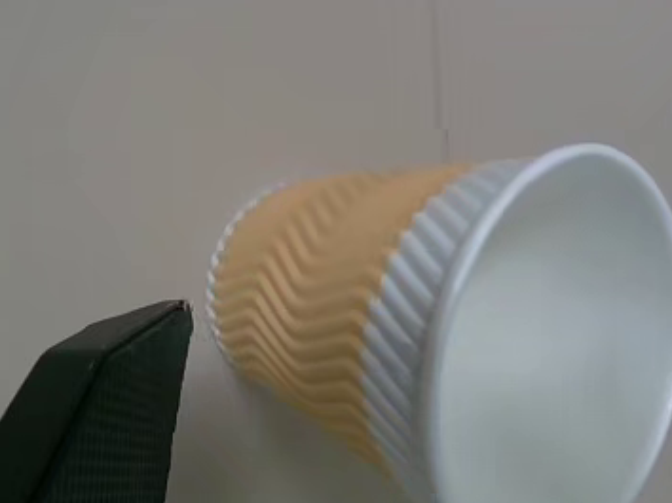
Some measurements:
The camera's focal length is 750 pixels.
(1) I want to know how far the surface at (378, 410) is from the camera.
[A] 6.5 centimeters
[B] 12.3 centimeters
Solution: [B]
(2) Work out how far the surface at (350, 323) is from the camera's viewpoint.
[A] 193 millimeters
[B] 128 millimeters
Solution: [B]
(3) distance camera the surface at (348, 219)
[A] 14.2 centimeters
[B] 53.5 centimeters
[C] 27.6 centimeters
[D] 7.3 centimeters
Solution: [A]
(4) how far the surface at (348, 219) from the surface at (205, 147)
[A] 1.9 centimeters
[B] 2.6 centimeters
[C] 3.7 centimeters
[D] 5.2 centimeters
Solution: [D]
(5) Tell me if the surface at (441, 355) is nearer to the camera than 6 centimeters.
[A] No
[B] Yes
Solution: [A]
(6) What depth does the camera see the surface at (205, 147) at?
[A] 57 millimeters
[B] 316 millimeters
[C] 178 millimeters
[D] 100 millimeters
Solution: [C]
